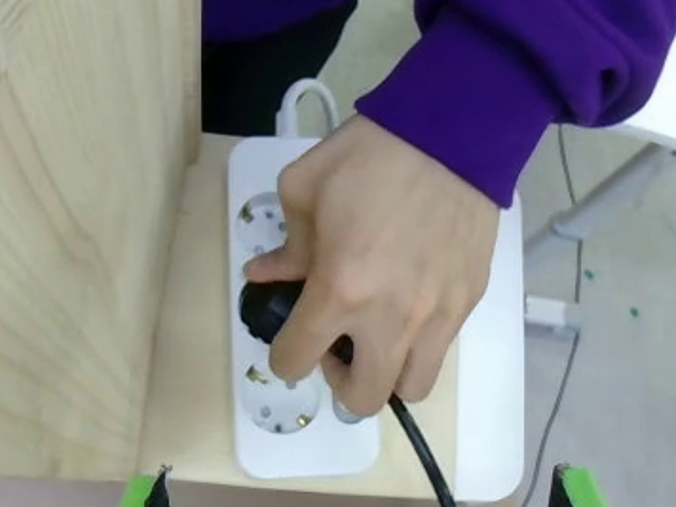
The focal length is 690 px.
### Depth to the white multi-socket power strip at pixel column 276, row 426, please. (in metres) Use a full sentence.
The white multi-socket power strip at pixel column 276, row 426 sits 0.338 metres from the camera.

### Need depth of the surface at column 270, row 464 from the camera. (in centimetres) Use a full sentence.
From where the picture was taken, the surface at column 270, row 464 is about 33.6 centimetres away.

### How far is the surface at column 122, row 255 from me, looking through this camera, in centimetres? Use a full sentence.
The surface at column 122, row 255 is at a depth of 23.8 centimetres.

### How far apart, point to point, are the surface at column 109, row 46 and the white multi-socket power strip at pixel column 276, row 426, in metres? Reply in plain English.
Straight-line distance, the surface at column 109, row 46 to the white multi-socket power strip at pixel column 276, row 426: 0.223 metres.

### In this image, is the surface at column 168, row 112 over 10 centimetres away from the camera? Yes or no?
yes

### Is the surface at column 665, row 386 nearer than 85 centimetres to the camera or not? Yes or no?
no

